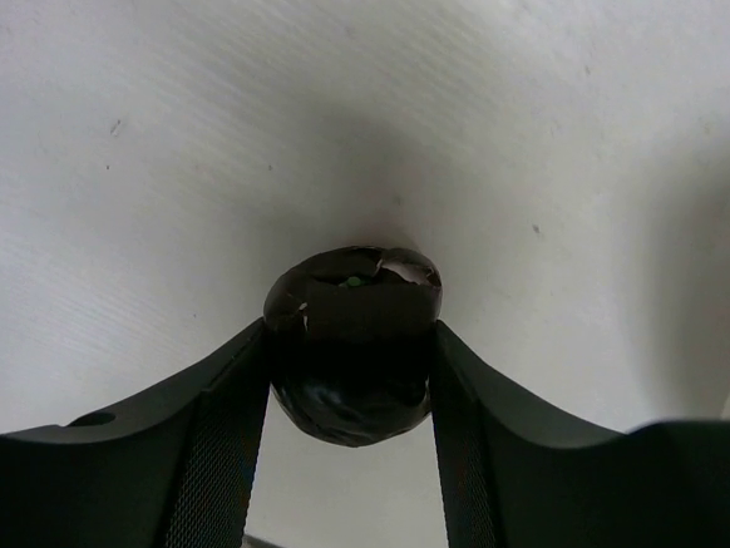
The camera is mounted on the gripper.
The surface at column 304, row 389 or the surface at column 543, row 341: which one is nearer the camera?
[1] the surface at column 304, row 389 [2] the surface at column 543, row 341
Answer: 1
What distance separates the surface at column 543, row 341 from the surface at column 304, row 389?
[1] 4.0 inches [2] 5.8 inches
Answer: 1
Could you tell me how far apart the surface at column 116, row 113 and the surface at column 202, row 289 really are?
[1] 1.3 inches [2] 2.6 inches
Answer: 2
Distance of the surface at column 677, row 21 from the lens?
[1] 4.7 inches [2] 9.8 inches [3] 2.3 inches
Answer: 1
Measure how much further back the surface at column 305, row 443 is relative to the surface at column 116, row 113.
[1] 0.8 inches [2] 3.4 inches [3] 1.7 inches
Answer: 2
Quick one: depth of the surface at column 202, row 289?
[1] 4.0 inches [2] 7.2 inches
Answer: 2
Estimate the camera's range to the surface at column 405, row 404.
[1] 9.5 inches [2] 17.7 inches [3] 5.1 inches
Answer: 3
